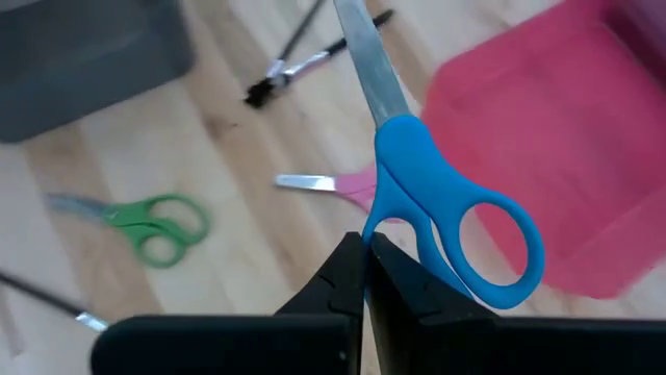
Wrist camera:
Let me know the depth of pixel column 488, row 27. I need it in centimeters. Around 33.3 cm.
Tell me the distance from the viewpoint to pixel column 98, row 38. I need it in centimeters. Around 29.7 cm.
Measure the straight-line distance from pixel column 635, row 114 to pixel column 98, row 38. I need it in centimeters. Around 50.0 cm.
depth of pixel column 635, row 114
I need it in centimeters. Around 31.9 cm.
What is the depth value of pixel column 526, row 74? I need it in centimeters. Around 32.0 cm.
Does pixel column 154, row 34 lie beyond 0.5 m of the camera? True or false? False.
